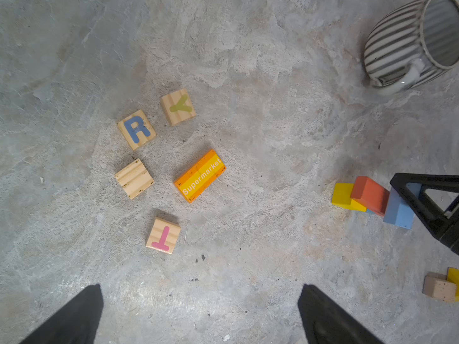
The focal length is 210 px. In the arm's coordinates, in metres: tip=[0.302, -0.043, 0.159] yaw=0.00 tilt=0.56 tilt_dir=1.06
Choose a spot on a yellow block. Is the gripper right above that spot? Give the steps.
Yellow block: at (341, 195)
Going straight down, the gripper lands at: (160, 228)
Gap right in the image ~ 0.252 m
Gap up in the image ~ 0.027 m
Image right, in the arm's axes = (cos(yaw), sin(yaw)) = (cos(0.00), sin(0.00)) = (1.000, 0.000)
Image up, in the arm's axes = (-sin(yaw), cos(yaw)) = (0.000, 1.000)
Move = gap right * image right + gap up * image up = 0.252 * (1.000, 0.000) + 0.027 * (0.000, 1.000) = (0.252, 0.027) m
Target = tip + move = (0.302, -0.043) + (0.252, 0.027) = (0.554, -0.016) m
Distance to move = sqrt(0.252**2 + 0.027**2) = 0.253 m
Lined up (within 0.02 m)? 0.253 >= 0.02, so no
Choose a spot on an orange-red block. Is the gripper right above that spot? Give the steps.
Orange-red block: at (369, 194)
Going straight down, the gripper lands at: (160, 228)
Gap right in the image ~ 0.260 m
Gap up in the image ~ 0.030 m
Image right, in the arm's axes = (cos(yaw), sin(yaw)) = (cos(0.00), sin(0.00)) = (1.000, 0.000)
Image up, in the arm's axes = (-sin(yaw), cos(yaw)) = (0.000, 1.000)
Move = gap right * image right + gap up * image up = 0.260 * (1.000, 0.000) + 0.030 * (0.000, 1.000) = (0.260, 0.030) m
Target = tip + move = (0.302, -0.043) + (0.260, 0.030) = (0.562, -0.013) m
Distance to move = sqrt(0.260**2 + 0.030**2) = 0.262 m
Lined up (within 0.02 m)? 0.262 >= 0.02, so no
